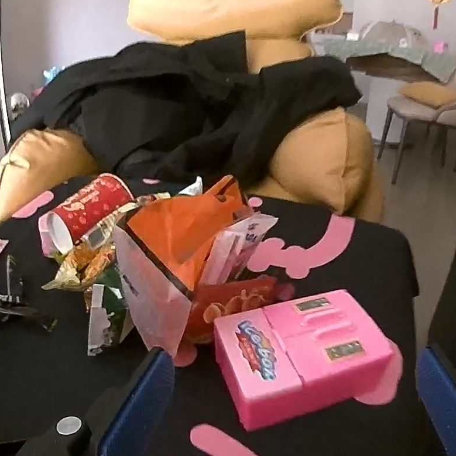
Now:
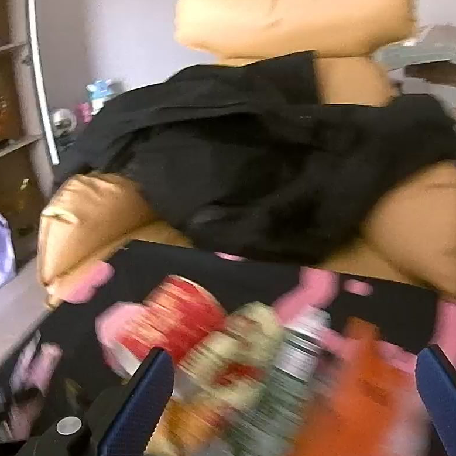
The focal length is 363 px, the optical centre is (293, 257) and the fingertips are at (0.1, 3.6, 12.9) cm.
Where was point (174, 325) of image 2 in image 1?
[95, 201]
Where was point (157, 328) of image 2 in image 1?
[82, 201]
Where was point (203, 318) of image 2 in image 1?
[117, 198]
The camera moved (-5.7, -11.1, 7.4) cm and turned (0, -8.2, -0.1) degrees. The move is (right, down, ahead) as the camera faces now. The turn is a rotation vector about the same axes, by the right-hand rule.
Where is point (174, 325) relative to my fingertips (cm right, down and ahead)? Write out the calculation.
Match in image 1: (95, 201)
Lens distortion: too large to triangulate
Depth ≈ 27.2 cm
Right of the camera ≈ -9.4 cm
Down from the camera ≈ 5.4 cm
Offset = (right, down, depth) − fingertips = (-9.4, 5.4, 27.2) − (0.1, 3.6, 12.9) = (-9.5, 1.8, 14.3) cm
Would closing now pinch that exact spot? no
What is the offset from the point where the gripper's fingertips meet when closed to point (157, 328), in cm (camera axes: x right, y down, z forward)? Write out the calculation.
Match in image 1: (82, 201)
Lens distortion: too large to triangulate
Depth ≈ 26.8 cm
Right of the camera ≈ -10.7 cm
Down from the camera ≈ 5.6 cm
Offset = (right, down, depth) − fingertips = (-10.7, 5.6, 26.8) − (0.1, 3.6, 12.9) = (-10.8, 2.0, 13.9) cm
Would closing now pinch that exact spot? no
